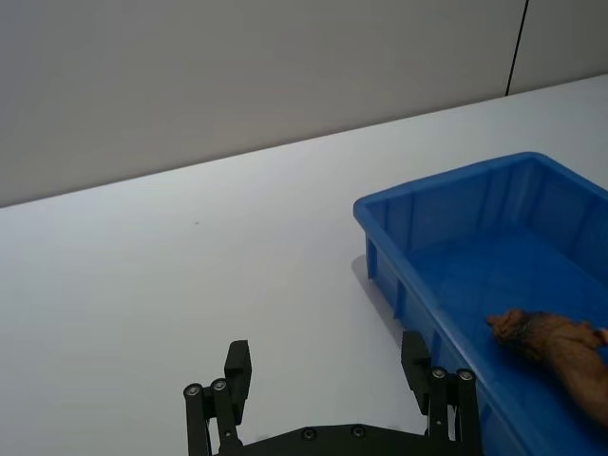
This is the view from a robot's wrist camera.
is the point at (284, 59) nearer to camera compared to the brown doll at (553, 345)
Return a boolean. False
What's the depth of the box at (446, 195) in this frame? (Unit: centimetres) 29.1
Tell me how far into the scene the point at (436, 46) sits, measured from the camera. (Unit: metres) 0.499
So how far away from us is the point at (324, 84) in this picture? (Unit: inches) 19.0
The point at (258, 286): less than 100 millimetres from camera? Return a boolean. False
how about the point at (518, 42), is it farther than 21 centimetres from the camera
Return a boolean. True
